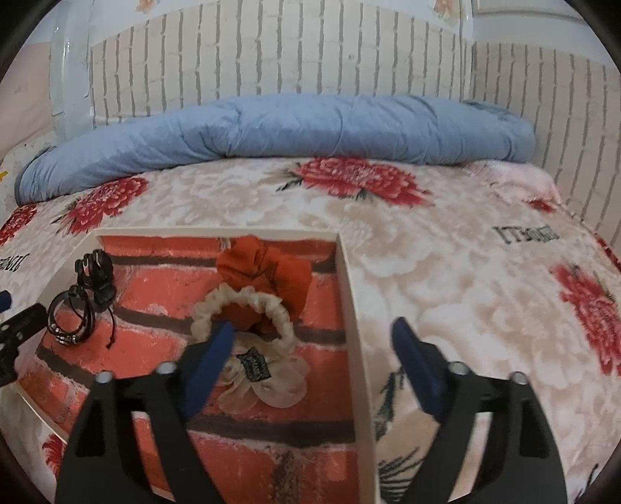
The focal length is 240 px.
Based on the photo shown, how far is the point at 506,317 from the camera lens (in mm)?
180

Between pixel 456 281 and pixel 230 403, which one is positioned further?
pixel 456 281

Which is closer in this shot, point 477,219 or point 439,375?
point 439,375

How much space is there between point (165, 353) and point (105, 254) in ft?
0.422

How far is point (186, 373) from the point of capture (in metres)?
0.068

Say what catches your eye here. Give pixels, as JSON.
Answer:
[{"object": "tray", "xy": [349, 271]}]

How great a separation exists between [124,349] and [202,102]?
3.141 feet

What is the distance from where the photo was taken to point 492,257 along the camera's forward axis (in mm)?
260

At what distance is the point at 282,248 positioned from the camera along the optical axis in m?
0.244

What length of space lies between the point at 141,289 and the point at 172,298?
4.4 centimetres

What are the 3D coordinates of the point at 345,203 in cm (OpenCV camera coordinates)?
(4.9, -7.3, 33.5)

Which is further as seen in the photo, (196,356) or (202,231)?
(202,231)

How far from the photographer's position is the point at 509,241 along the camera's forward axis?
29.9cm

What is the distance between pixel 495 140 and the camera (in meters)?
0.496

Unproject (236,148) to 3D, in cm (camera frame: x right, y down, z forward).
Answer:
(-17.5, -24.8, 50.2)

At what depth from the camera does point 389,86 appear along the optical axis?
0.803 m

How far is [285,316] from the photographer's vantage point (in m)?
0.142

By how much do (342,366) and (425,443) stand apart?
0.086 meters
